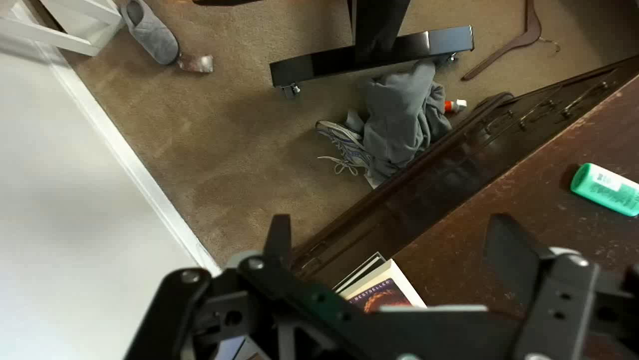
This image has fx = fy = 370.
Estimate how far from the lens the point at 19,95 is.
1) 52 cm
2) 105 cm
2)
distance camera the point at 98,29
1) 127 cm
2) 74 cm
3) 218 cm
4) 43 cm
1)
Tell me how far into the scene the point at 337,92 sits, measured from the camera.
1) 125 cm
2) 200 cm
1)
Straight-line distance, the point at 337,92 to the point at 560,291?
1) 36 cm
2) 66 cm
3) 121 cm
3)
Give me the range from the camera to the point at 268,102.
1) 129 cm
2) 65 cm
1)
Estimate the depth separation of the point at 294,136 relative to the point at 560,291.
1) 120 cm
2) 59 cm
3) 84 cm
1)
